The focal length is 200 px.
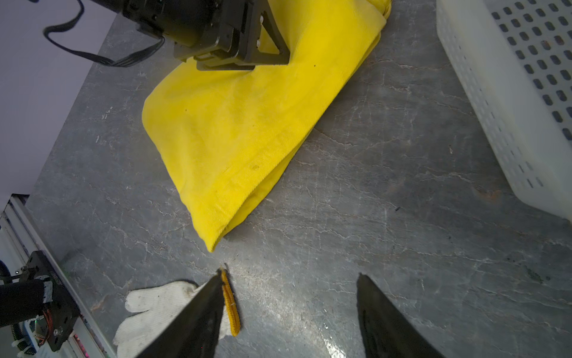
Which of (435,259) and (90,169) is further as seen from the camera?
(90,169)

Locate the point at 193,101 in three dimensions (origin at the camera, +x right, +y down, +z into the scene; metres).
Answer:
(-0.131, -0.097, 0.284)

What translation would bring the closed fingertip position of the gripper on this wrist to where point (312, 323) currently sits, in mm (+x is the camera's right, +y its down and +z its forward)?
(28, 97, 120)

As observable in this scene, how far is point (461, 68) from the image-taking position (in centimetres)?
19.4

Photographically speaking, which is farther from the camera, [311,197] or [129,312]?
[129,312]

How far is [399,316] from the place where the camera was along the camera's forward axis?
0.232 feet

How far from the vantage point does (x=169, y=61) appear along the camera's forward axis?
38.2cm

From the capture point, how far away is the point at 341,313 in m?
0.207

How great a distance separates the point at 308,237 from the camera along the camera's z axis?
9.18 inches

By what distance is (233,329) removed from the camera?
233 mm

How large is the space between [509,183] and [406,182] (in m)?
0.078

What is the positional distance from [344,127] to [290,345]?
238 mm

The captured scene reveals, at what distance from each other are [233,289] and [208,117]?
0.212m

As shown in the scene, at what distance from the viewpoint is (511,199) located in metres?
0.179

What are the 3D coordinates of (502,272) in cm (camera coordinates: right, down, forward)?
(18.6, 7.8, 17.2)

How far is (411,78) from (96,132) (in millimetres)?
578

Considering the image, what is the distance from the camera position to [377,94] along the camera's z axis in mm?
236

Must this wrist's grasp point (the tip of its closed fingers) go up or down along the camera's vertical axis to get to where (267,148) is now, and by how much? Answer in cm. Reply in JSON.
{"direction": "up", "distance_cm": 8.1}

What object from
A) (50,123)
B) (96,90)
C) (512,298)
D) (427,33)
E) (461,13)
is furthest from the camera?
(50,123)

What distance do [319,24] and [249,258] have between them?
26.3 centimetres

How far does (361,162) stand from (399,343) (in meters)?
0.182

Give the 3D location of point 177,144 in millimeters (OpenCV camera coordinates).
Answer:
(-155, -41, 285)

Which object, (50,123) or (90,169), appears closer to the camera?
(90,169)

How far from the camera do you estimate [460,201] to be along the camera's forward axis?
7.51 inches

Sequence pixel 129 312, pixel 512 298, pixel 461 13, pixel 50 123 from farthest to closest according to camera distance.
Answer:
pixel 50 123 > pixel 129 312 > pixel 512 298 > pixel 461 13

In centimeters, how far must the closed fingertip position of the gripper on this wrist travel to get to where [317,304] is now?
14.9

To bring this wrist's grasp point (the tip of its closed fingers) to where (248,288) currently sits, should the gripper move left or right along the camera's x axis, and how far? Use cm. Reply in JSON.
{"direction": "left", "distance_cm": 4.7}
